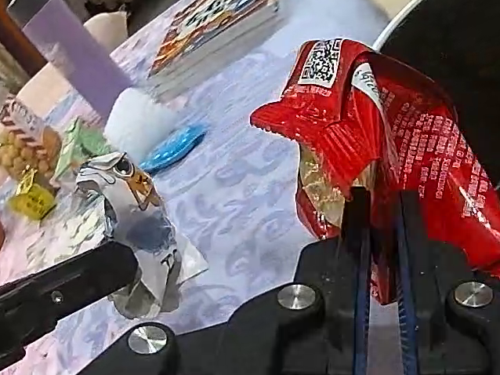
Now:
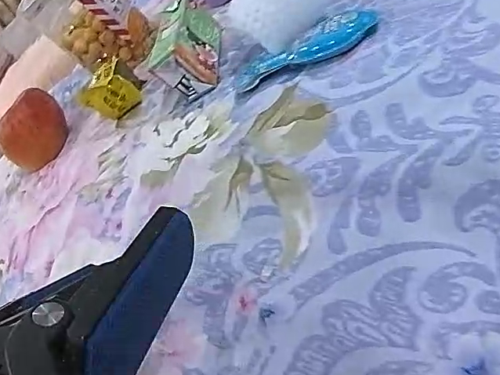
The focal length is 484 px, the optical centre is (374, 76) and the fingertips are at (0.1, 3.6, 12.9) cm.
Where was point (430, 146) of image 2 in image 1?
[213, 221]
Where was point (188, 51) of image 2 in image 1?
[82, 163]
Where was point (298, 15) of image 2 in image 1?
[152, 132]
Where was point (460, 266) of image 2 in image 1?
[226, 298]
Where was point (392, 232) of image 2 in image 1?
[192, 281]
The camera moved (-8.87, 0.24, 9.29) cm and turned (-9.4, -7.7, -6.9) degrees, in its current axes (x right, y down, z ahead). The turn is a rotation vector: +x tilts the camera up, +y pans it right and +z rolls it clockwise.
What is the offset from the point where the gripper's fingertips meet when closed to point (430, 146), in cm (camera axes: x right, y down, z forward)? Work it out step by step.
In image 1: (213, 221)
Lens distortion: too large to triangulate
Estimated depth ≈ 20.0 cm
Right of the camera = (x - centre x) * depth / focal length = (430 - 374) * 20.0 / 484 = 2.3 cm
Down from the camera = (y - centre y) * depth / focal length = (146 - 76) * 20.0 / 484 = 2.9 cm
Offset = (right, down, depth) - fingertips = (2.3, 2.9, 20.0) - (0.1, 3.6, 12.9) = (2.2, -0.7, 7.1) cm
Between the fingers? no
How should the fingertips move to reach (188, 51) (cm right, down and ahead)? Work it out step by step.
In image 1: (82, 163)
Lens distortion: too large to triangulate
Estimated depth ≈ 34.3 cm
Right of the camera ≈ -13.9 cm
Down from the camera ≈ -1.9 cm
Offset = (right, down, depth) - fingertips = (-13.9, -1.9, 34.3) - (0.1, 3.6, 12.9) = (-14.0, -5.5, 21.4) cm
Between the fingers? no
